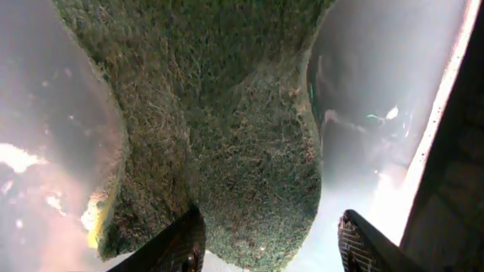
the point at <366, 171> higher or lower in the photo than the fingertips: Higher.
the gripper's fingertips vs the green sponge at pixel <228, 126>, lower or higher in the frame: Lower.
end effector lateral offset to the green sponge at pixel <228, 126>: 0.4 inches to the left.
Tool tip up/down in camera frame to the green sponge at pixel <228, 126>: Up.
